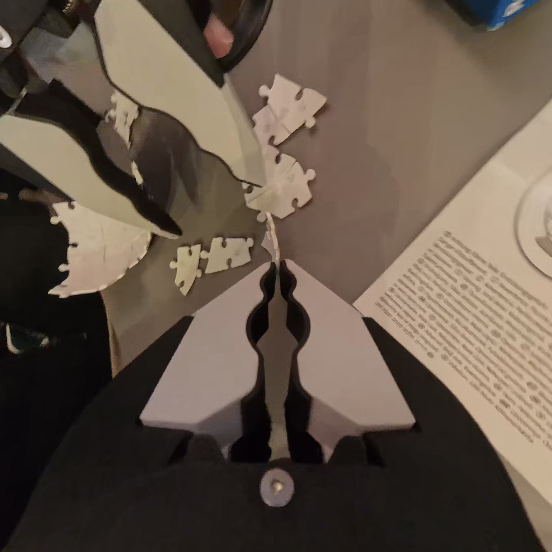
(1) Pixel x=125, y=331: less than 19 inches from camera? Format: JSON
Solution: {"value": true}
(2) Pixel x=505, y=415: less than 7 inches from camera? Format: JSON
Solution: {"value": true}
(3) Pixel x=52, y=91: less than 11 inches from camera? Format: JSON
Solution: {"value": true}
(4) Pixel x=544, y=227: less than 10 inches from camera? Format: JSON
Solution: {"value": true}
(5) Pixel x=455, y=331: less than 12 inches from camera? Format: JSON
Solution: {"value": true}
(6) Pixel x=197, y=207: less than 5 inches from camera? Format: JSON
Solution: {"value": false}
